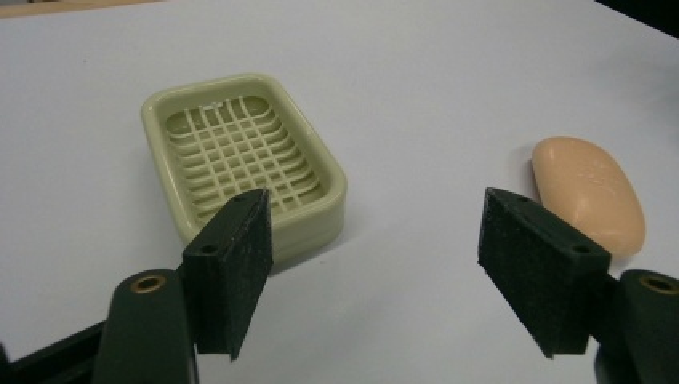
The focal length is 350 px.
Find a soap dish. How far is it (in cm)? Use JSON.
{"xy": [234, 140], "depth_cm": 21.6}
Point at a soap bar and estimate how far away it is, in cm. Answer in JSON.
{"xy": [585, 189], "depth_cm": 20.1}
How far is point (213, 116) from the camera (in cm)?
22.7
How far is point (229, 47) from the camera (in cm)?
30.7
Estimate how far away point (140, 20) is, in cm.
32.2
